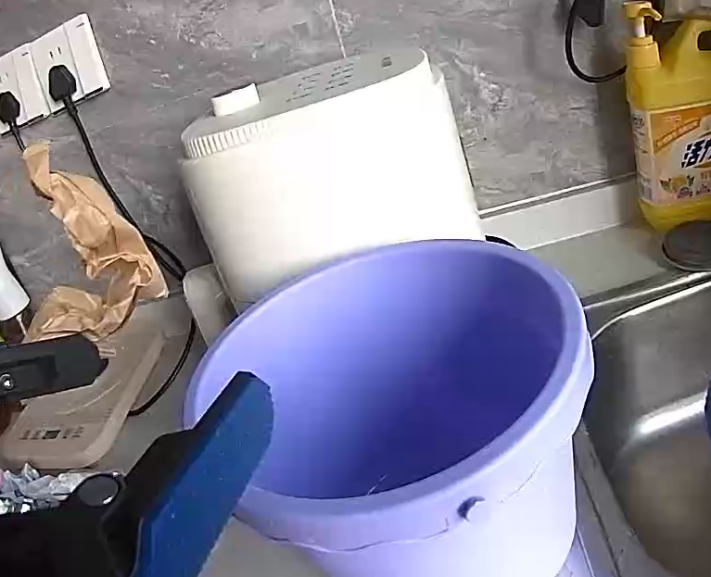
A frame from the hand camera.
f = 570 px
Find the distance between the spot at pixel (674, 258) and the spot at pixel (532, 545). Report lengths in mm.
It comes to 360 millimetres.
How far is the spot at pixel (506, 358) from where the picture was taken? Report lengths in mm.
It's about 332 millimetres away.
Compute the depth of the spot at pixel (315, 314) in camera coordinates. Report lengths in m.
Estimated at 0.348 metres.
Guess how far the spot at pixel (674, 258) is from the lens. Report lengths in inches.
I'd say 19.0 inches.
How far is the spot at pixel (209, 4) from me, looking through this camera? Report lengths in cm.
51.4 centimetres or so.
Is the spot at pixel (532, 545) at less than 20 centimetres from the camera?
no
